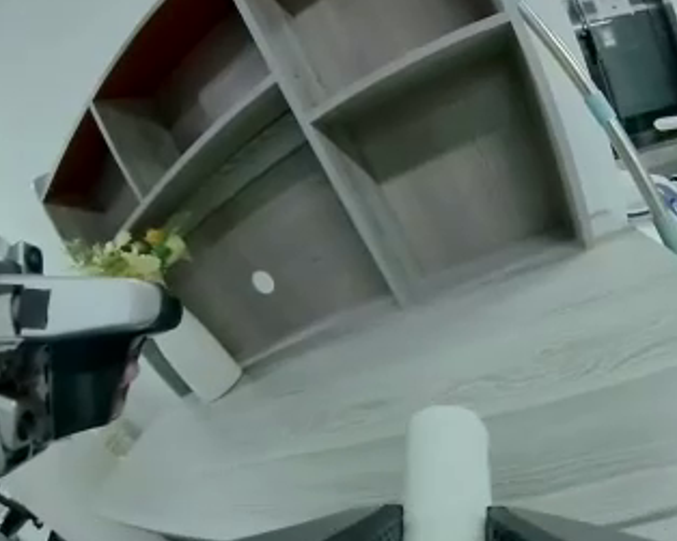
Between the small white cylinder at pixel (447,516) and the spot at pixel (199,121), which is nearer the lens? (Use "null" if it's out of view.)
small white cylinder at pixel (447,516)
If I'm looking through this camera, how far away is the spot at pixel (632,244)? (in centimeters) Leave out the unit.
26.8
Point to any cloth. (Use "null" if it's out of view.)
null
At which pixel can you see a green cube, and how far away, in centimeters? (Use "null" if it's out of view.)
null
